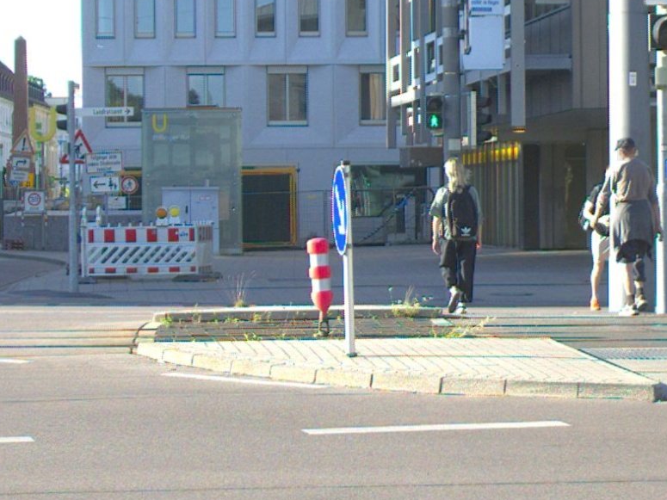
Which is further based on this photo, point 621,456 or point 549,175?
point 549,175

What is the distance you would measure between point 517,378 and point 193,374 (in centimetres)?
246

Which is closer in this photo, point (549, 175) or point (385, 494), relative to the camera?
point (385, 494)

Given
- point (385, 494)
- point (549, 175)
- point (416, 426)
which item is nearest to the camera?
point (385, 494)

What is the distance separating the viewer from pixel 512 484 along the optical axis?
13865mm

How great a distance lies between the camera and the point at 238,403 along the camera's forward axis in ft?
58.0

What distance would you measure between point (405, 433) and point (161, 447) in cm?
141

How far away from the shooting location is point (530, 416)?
55.7ft

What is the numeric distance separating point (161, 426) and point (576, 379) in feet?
10.2

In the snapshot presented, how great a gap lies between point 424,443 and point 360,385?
3519 millimetres

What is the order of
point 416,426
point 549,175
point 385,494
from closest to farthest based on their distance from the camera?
1. point 385,494
2. point 416,426
3. point 549,175

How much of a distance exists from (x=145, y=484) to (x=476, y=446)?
2.31m

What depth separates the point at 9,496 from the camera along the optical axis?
13.6 metres

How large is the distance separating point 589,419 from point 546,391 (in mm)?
1576

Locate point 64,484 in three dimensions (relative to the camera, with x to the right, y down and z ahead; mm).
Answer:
(-1257, 1091, 13812)

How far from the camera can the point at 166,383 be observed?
1914 centimetres

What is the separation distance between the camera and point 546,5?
56.0m

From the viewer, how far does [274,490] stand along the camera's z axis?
1380 cm

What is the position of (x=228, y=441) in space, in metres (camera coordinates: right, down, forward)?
(-0.56, 1.01, 15.75)

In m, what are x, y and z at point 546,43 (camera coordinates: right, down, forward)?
(4.04, -3.90, 56.02)

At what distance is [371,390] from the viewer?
18704 millimetres

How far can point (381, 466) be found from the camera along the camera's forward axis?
48.1 feet
